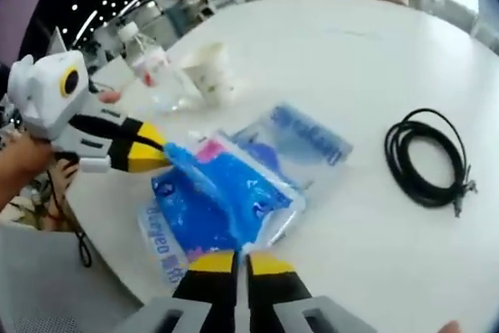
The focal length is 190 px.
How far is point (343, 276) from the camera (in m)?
0.12
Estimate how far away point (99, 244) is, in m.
0.22
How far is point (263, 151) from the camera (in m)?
0.19
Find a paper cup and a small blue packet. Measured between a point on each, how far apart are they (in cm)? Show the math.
Paper cup: at (206, 66), depth ≈ 21.6 cm
Small blue packet: at (216, 201), depth ≈ 14.6 cm
Gap in the image plane ≈ 15.8 cm
Depth gap = 21.6 - 14.6 = 7.0 cm
Total distance = √(gap in the image plane² + depth gap²) = √(15.8² + 7.0²) = 17.3 cm
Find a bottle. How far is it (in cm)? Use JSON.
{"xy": [146, 57], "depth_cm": 23.5}
